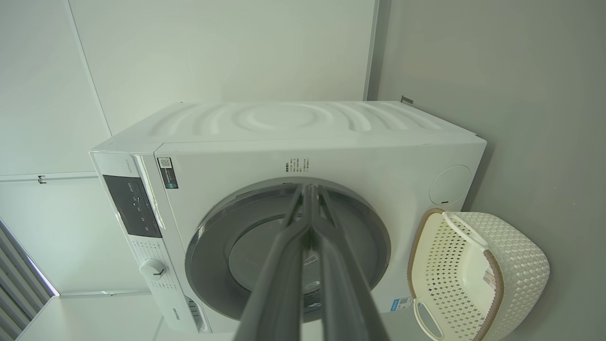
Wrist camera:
Q1. How far away does the surface at 529,282 sit from the point where this was shot in millimetres?
A1. 373

Q2. Estimate the depth separation of the surface at 383,291 relative to the surface at 555,96. Report lengths in millimetres.
A2. 296

Q3. Tell me how far into the scene the surface at 562,182 sits, measured from the camera. Report lengths in millimetres.
A3. 380

Q4. The surface at 295,61 and the surface at 434,103: which of them is farther from the lens?
A4. surface at 295,61

Q5. In the actual world, the surface at 562,182 is how far from the surface at 108,46 in millimetres?
A5. 1287

Q6. The surface at 555,96 and the surface at 295,61: distance in millimetres?
A6. 771

Q7. the surface at 108,46 further than 1500mm from cam
A7. no

Q8. what's the real distance the surface at 383,291 to the surface at 434,103
Report lengths in millimetres.
A8. 586

